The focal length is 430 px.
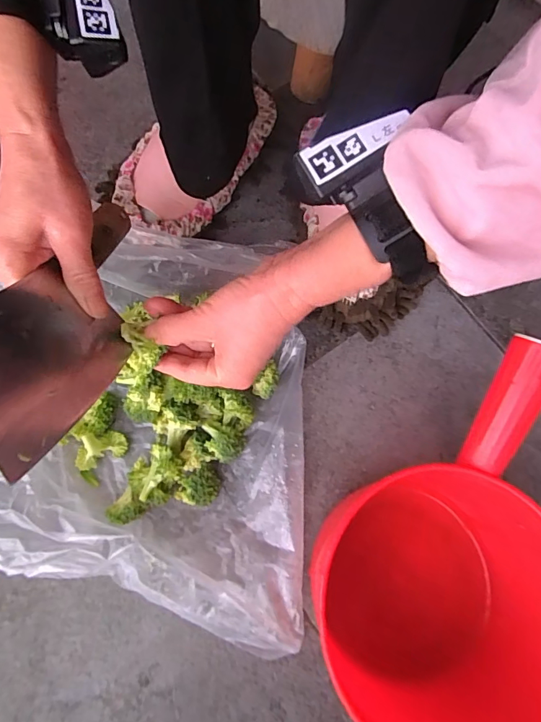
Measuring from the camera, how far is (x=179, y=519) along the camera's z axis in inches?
14.95

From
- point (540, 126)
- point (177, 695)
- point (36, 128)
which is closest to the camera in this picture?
point (540, 126)

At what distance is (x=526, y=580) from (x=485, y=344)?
0.21 metres

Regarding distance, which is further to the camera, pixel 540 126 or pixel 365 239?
pixel 365 239

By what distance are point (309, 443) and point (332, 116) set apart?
0.27 m

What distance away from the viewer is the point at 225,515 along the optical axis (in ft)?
1.26

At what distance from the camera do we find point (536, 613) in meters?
0.34

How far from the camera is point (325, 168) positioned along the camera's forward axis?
24.9cm

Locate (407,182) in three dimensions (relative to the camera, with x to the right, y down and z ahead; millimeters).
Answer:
(70, -92, 220)

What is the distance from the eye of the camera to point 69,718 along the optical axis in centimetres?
33.4

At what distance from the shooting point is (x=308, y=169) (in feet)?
0.82

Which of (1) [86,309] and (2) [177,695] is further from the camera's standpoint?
(2) [177,695]

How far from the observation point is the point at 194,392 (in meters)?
0.38

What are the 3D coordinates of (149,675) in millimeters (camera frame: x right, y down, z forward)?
(-97, 247, 348)

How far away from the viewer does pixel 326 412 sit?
0.42 metres

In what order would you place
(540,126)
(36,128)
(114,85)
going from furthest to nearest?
(114,85)
(36,128)
(540,126)

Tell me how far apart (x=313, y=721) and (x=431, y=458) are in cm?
23.2

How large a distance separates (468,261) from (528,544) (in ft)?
0.78

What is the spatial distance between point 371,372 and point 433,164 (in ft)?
0.81

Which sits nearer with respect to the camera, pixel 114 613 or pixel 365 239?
pixel 365 239

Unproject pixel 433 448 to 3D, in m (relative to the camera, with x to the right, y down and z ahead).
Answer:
(0.152, 0.080, 0.420)

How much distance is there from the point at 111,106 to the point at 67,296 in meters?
0.34

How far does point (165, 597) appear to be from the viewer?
13.20 inches
